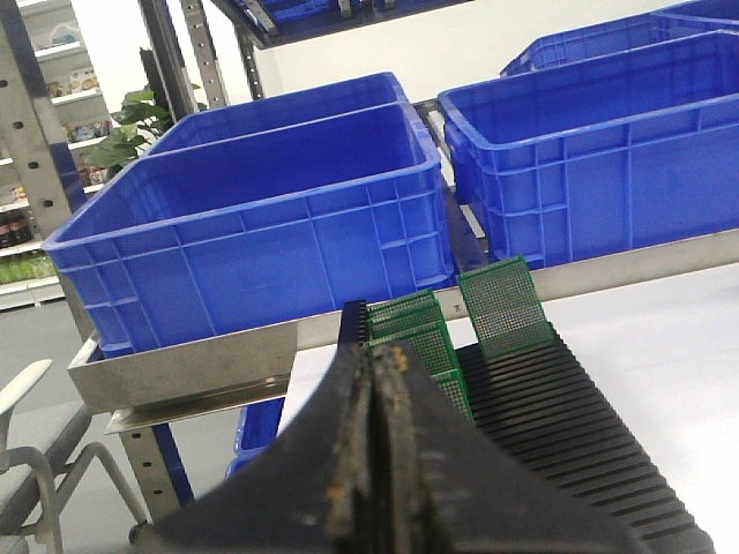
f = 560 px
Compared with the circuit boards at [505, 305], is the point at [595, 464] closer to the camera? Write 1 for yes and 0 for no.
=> 1
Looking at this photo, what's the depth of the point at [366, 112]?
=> ~0.836 m.
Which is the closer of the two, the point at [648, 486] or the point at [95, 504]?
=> The point at [648, 486].
